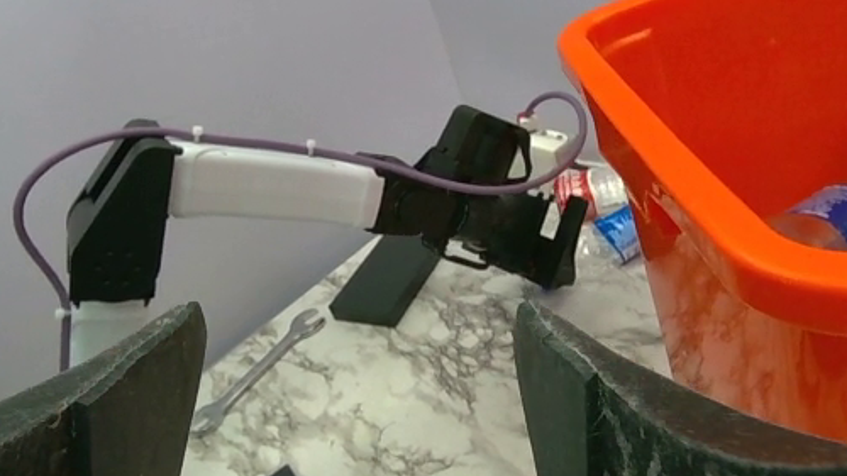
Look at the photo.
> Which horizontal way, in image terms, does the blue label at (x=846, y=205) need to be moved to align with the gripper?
left
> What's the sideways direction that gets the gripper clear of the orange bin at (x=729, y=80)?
left
